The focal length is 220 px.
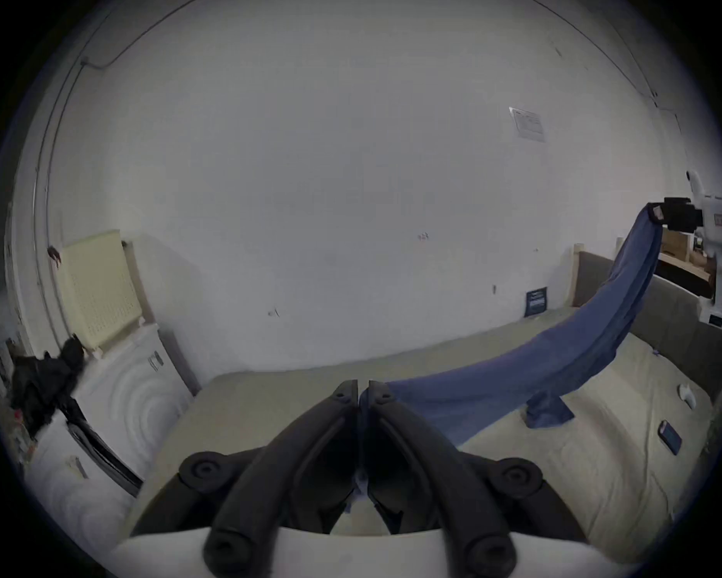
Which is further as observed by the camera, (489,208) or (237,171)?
(489,208)

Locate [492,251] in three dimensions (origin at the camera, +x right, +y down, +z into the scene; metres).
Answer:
(0.574, -0.167, 0.837)

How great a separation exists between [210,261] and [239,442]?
0.70 m

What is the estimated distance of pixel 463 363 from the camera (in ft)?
2.44

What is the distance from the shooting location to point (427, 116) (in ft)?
2.15

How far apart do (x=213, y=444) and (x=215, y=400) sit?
25.0cm

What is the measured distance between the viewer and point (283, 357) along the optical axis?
3.022 feet

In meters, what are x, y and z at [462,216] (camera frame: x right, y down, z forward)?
(0.404, -0.292, 0.786)

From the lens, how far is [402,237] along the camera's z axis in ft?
2.62

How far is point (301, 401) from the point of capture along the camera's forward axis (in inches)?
27.51

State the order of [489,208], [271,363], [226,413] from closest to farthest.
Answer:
[226,413] → [489,208] → [271,363]

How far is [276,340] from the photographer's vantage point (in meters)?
0.90

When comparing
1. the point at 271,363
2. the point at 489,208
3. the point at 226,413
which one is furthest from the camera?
the point at 271,363

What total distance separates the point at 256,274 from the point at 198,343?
53.0 centimetres

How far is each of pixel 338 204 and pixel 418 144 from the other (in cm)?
38.6

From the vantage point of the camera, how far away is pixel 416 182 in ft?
2.42

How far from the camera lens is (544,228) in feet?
2.68

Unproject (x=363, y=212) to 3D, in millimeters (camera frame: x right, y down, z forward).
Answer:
(7, -277, 763)

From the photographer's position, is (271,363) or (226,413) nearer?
(226,413)

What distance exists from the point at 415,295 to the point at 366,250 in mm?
270

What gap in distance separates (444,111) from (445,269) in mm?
662

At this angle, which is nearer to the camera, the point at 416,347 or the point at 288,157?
the point at 288,157

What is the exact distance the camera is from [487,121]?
657 millimetres
